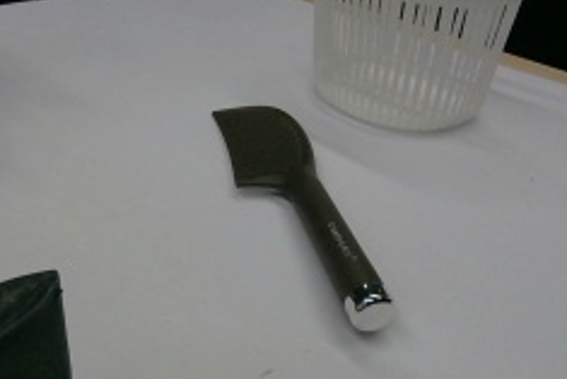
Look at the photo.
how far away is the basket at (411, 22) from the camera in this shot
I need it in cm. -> Approximately 30.3 centimetres.
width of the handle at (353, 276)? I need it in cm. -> It measures about 1.6 centimetres.
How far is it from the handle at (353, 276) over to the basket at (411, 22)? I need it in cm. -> 17.8 centimetres or so.
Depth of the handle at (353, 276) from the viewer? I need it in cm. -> 21.0 centimetres, roughly.
